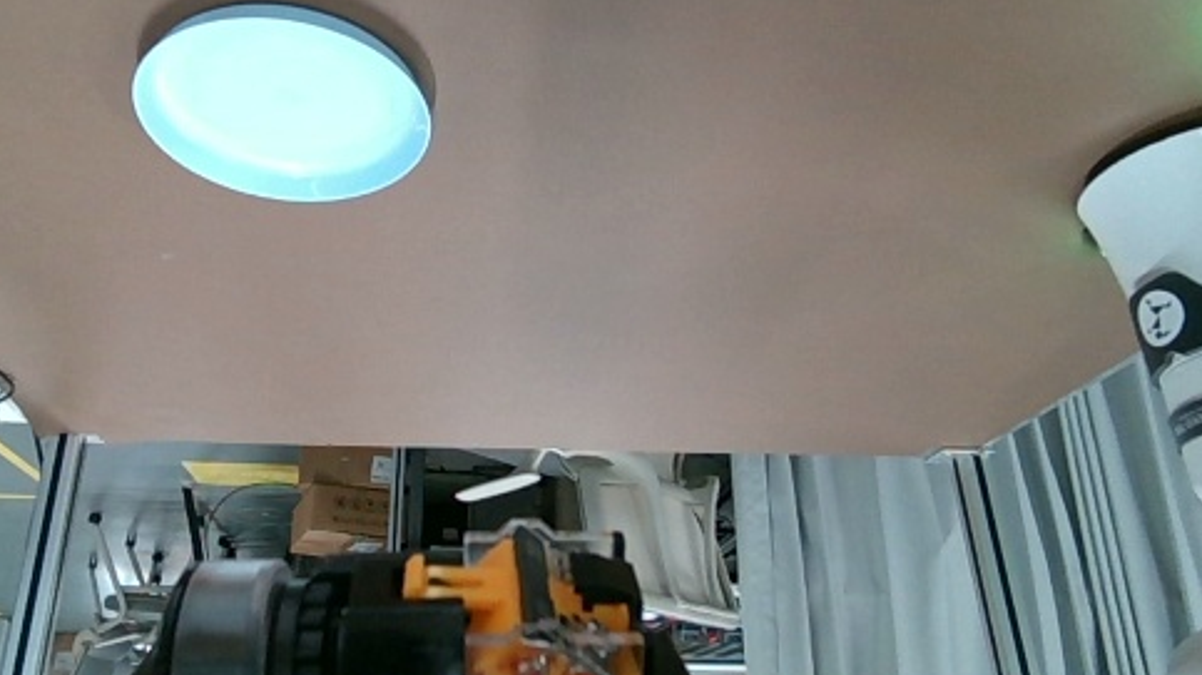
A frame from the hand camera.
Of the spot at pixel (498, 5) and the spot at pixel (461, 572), the spot at pixel (461, 572) is higher.
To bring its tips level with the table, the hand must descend 15.0 in.
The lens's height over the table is 15.7 in.
